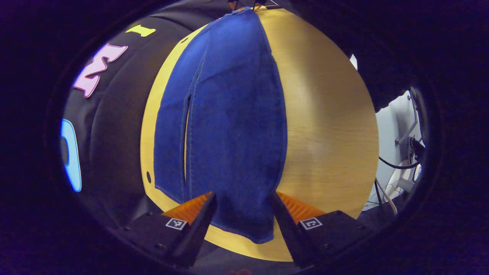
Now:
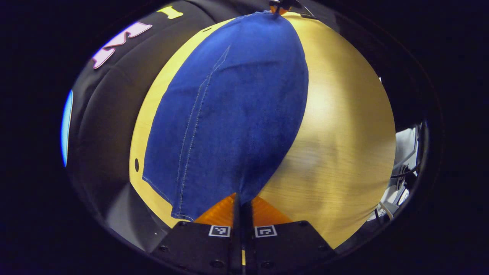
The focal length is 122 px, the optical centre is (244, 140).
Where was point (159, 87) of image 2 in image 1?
[154, 104]
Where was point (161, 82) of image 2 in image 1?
[155, 99]
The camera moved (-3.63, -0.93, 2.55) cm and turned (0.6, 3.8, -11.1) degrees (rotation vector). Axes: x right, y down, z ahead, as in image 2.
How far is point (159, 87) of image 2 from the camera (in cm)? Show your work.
In image 1: (154, 104)
Lens distortion: too large to triangulate
Estimated depth ≈ 30.9 cm
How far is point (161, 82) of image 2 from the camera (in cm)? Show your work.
In image 1: (155, 99)
Lens distortion: too large to triangulate
Estimated depth ≈ 31.5 cm
